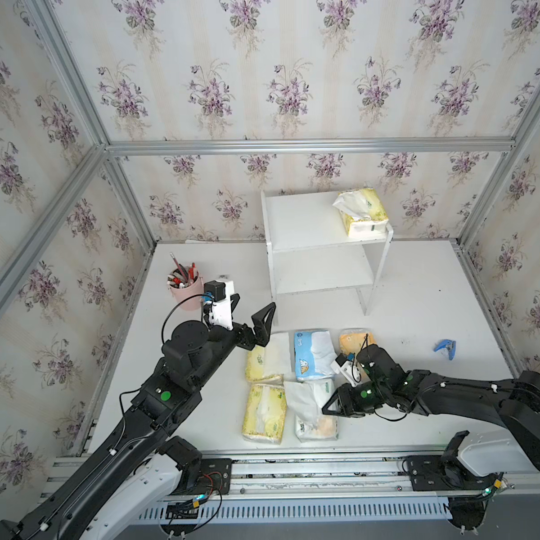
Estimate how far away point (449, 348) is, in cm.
94.3
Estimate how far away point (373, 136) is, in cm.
97.2
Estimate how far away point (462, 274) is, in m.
1.147
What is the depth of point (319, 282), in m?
0.899
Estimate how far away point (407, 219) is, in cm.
121.8
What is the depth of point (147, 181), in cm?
106.0
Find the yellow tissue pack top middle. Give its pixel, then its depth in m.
(265, 413), 0.790 m
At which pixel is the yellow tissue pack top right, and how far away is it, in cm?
(362, 213), 76.9 cm
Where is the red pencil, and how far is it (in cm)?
(183, 271), 99.6 cm
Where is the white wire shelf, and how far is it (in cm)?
(310, 250), 76.2 cm
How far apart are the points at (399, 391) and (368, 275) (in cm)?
33.8
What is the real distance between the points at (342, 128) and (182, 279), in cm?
65.4
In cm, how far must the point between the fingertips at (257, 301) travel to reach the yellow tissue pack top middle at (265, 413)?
29.4
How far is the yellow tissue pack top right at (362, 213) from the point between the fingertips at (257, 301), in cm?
32.0
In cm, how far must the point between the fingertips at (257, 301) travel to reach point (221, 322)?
10.6
